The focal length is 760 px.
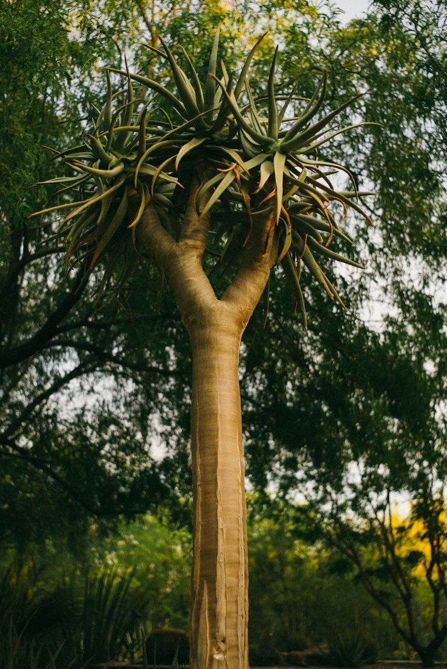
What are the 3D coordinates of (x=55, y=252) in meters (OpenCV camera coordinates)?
(-2.11, -1.03, 9.53)

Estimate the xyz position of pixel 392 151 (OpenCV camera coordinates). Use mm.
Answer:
(1985, -2152, 8921)

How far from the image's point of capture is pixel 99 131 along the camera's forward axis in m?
5.19

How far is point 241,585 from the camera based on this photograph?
394 cm

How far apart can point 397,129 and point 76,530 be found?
26.9ft

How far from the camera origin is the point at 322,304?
9.43m

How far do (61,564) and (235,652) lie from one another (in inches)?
634

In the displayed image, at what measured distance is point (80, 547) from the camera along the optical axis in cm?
1418

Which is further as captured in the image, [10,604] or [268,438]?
[268,438]

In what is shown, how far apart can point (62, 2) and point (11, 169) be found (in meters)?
2.12

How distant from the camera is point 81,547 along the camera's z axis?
1421 centimetres

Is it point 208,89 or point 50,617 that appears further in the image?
point 50,617

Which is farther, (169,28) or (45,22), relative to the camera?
(169,28)

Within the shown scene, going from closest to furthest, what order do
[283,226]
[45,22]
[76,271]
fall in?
[283,226]
[45,22]
[76,271]

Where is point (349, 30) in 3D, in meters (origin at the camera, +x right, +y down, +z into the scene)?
(1.52, -3.65, 9.08)

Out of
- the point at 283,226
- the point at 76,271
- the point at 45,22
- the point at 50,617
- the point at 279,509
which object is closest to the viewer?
the point at 283,226

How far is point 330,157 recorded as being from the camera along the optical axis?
29.8ft

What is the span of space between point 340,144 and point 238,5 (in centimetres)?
217

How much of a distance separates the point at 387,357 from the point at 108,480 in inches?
191

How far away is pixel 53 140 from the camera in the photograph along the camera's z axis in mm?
7769

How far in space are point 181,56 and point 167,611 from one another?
15725 mm

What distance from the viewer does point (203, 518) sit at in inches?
159

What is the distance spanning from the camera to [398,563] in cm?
1212
